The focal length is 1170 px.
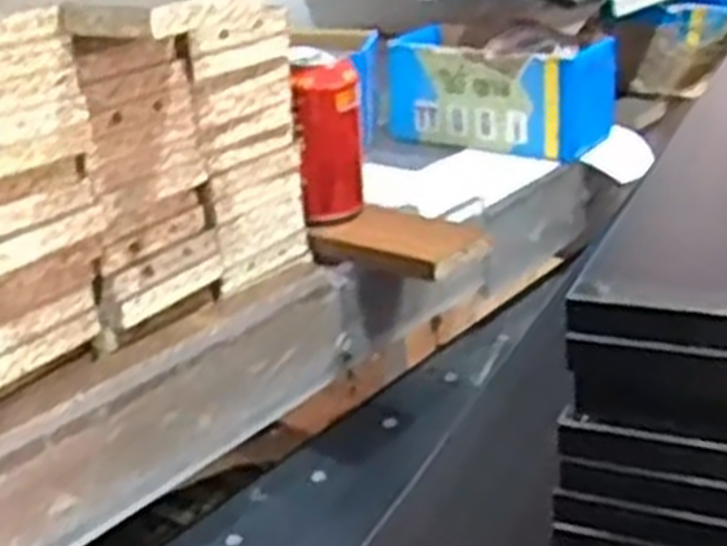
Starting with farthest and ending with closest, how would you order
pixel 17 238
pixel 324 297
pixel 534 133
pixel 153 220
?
1. pixel 534 133
2. pixel 324 297
3. pixel 153 220
4. pixel 17 238

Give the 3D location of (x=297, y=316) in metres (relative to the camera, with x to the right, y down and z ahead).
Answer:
(-0.041, 0.027, 0.740)

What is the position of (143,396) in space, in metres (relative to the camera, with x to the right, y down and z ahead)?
(-0.120, 0.067, 0.645)

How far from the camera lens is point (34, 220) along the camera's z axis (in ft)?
1.966

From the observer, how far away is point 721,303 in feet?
1.434

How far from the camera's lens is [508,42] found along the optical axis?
3.385ft

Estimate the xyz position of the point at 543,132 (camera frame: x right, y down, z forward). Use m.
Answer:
(0.158, -0.123, 1.016)

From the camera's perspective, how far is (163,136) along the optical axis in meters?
0.673

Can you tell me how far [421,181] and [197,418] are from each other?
405 millimetres

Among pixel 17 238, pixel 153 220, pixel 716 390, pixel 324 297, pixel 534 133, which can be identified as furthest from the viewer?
pixel 534 133

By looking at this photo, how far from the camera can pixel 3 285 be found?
0.595 meters

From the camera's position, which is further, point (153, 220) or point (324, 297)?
point (324, 297)

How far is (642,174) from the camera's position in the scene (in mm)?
1068

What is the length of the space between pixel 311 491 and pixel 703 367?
37.1cm

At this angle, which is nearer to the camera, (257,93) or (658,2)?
(257,93)

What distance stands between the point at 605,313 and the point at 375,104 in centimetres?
71.7

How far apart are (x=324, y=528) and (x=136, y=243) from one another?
0.678 ft

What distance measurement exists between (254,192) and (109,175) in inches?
4.89

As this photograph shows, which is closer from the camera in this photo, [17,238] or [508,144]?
[17,238]

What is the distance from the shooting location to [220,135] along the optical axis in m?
0.715

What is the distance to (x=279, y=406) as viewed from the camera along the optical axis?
0.736m

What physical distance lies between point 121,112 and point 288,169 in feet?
0.513

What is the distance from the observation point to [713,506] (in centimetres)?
43.3
